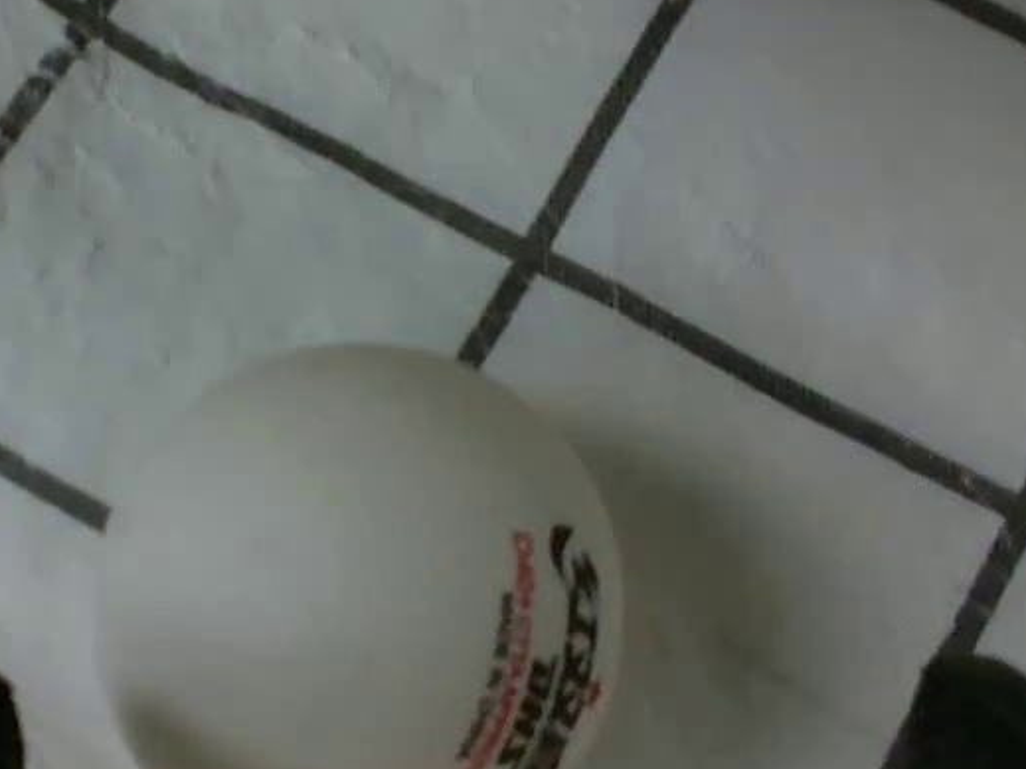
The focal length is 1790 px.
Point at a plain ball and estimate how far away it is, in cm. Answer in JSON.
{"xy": [364, 570], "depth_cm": 12.0}
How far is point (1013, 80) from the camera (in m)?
0.163
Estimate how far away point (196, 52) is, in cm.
16.9
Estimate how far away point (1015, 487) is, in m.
0.154
